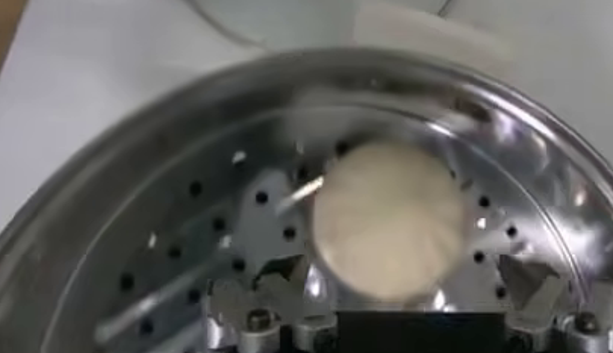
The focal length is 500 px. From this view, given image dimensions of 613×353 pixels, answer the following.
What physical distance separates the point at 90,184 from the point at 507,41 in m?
0.38

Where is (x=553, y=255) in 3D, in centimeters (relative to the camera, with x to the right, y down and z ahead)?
(13.6, 4.4, 26.0)

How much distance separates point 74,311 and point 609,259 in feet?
0.81

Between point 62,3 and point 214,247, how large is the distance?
286 mm

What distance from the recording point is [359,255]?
22.7cm

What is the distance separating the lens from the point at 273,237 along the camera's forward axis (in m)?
0.26

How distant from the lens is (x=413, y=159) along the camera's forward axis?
23.5 cm

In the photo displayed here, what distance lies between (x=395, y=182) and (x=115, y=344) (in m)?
0.15

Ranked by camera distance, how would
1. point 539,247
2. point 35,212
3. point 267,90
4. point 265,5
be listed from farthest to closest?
point 265,5
point 539,247
point 267,90
point 35,212

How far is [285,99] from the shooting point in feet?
0.79

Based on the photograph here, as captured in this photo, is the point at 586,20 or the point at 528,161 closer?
the point at 528,161

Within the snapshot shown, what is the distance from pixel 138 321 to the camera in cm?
25.1

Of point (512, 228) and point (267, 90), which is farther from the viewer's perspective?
point (512, 228)

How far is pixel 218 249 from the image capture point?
10.16 inches

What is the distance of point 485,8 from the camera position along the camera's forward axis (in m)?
0.44

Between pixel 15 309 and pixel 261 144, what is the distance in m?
0.12

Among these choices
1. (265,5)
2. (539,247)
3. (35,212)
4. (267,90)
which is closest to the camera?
(35,212)

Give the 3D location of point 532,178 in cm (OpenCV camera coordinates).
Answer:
(11.6, 0.1, 24.2)

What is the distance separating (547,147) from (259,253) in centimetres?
14.9

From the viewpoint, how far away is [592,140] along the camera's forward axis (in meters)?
0.43

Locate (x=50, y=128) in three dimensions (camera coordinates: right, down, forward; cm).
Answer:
(-19.5, -3.8, 41.4)

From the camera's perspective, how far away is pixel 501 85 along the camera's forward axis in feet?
0.66
